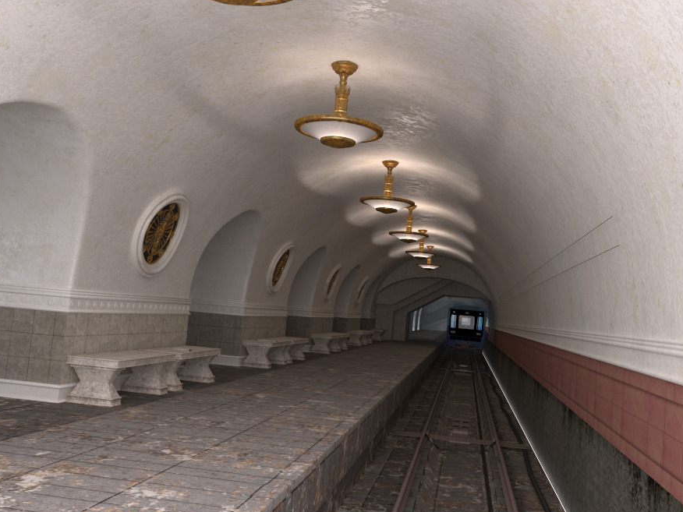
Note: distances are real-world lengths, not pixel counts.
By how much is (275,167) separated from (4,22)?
6.14 metres

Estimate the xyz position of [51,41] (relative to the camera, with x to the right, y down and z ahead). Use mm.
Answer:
(-2333, -1728, 5653)

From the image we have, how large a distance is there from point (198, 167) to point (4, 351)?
325 centimetres

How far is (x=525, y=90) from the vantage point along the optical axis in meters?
6.01

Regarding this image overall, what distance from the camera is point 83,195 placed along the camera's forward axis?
24.5 feet

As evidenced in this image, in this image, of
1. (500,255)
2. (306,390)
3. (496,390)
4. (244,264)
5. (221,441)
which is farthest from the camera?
(496,390)

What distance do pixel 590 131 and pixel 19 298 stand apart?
6175mm

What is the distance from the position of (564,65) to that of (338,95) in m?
3.35

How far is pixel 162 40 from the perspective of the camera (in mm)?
6466

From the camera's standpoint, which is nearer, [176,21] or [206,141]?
[176,21]

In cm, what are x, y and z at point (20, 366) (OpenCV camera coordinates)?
(-350, 121, 767)

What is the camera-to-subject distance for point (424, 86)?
26.0 feet

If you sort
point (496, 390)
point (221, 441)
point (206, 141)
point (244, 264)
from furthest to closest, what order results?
point (496, 390) → point (244, 264) → point (206, 141) → point (221, 441)

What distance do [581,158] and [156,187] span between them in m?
5.21

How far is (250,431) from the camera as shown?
6.76m

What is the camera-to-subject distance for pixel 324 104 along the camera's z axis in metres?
9.21

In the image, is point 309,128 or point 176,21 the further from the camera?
point 309,128

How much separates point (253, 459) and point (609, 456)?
332 cm

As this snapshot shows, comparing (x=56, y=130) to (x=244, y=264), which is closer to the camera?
(x=56, y=130)

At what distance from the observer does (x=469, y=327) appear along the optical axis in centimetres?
3887

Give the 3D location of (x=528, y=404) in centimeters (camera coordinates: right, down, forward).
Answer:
(390, 311, 1432)

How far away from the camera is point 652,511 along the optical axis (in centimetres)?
488

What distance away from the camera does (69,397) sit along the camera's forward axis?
7.64 metres
